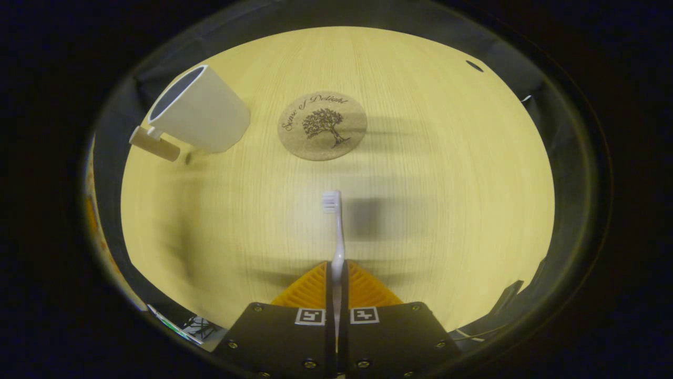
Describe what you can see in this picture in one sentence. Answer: My gripper is holding a white toothbrush over a pale table, with a white mug and a round brown coaster with a tree design further ahead.
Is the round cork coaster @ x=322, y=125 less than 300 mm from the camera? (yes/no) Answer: Yes
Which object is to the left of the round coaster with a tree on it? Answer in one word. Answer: Mug
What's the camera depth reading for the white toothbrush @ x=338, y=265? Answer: Along the camera's viewing axis, the white toothbrush @ x=338, y=265 is 144 mm out.
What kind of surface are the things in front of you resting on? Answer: A light wood-grain tabletop
